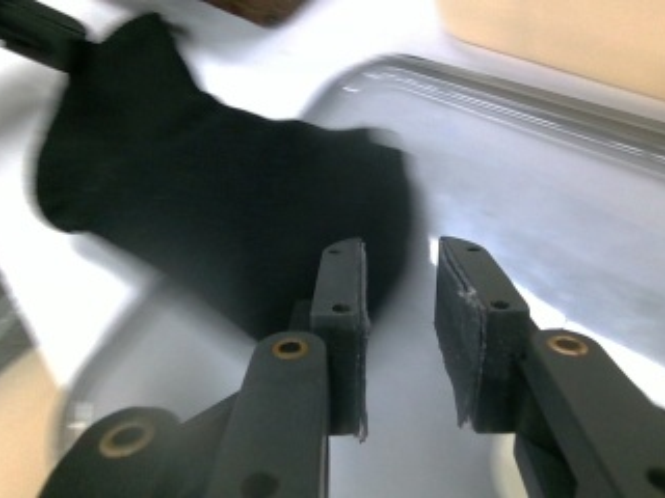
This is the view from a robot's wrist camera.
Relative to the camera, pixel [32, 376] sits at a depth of 33 cm.
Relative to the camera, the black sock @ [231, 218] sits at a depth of 18 cm.
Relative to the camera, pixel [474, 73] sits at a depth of 17 cm.
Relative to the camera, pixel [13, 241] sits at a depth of 24 cm.
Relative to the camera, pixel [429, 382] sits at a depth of 13 cm.
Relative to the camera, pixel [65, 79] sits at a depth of 27 cm.
